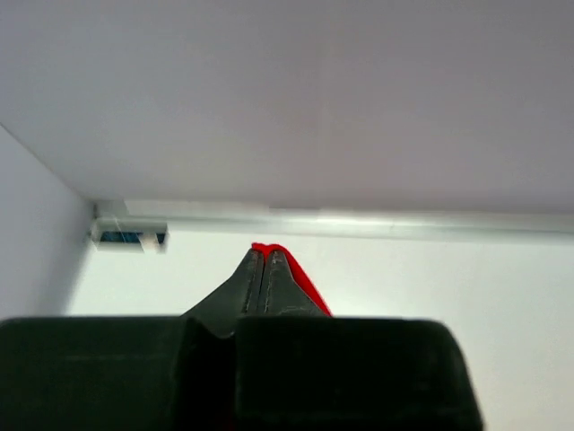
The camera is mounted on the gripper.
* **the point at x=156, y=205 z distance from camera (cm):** 57
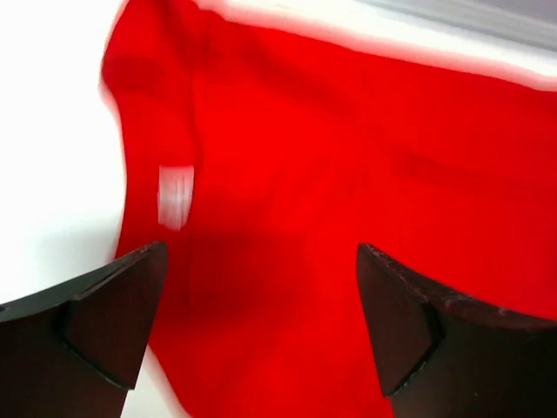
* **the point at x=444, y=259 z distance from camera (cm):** 34
